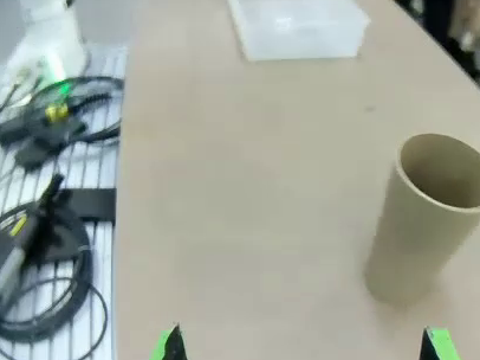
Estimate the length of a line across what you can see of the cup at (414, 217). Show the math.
True span: about 7.1 cm
Endpoints: (383, 205), (465, 238)
Span in pixels = sqrt((465 - 383)^2 + (238 - 205)^2) = 88 px
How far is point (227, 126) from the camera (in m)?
0.56
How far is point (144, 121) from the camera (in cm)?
54.9
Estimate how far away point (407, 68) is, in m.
0.71
